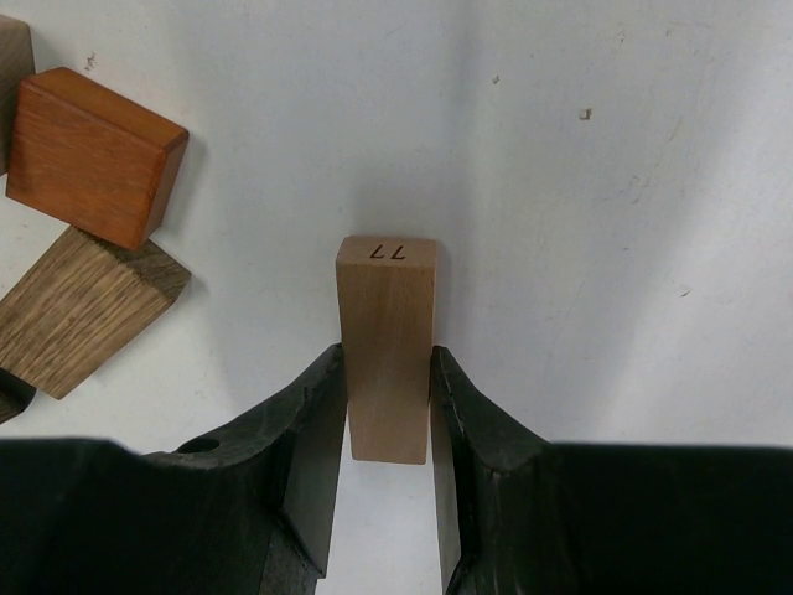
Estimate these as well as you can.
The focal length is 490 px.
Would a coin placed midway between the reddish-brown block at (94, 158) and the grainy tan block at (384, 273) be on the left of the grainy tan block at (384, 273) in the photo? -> yes
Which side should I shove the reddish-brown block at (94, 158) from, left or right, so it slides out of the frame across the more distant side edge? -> left
